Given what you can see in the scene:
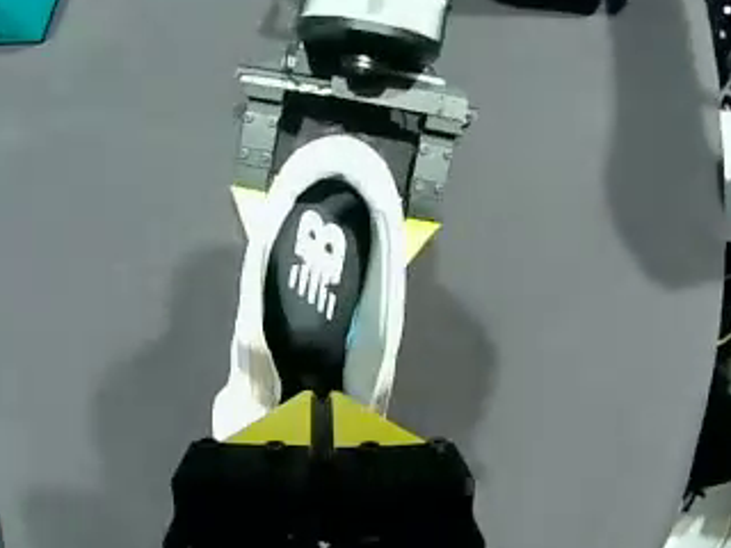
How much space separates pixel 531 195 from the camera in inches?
13.16

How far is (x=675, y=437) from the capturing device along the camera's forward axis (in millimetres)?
347

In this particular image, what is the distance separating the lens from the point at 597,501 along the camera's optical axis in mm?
341

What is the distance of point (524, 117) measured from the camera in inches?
13.14

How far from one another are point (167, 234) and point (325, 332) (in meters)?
0.13

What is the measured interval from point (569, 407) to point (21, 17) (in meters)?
0.51

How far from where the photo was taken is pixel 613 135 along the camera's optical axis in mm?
341

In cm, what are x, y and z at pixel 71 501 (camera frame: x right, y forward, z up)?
(-22.8, 30.4, -18.9)

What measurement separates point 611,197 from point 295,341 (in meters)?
0.26

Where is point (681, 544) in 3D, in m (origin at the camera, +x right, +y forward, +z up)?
(0.534, 0.594, -0.476)

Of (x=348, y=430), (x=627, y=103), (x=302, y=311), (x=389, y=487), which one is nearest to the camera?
(x=389, y=487)

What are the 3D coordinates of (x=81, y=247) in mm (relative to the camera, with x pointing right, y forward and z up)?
(-204, 305, 14)

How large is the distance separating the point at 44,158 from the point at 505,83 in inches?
14.02

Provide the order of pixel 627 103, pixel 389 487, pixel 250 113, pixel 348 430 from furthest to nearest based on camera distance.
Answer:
pixel 627 103, pixel 250 113, pixel 348 430, pixel 389 487

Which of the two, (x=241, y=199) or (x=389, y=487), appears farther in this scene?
(x=241, y=199)

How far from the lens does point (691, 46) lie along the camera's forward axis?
1.145ft

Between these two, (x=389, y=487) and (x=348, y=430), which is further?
(x=348, y=430)

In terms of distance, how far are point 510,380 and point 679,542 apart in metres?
0.63

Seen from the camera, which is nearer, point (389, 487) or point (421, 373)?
point (389, 487)

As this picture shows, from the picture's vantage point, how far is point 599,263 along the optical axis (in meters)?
0.34

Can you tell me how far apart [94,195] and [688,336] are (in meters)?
0.49

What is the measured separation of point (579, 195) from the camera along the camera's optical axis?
338 mm

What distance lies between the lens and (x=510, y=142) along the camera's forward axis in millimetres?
333
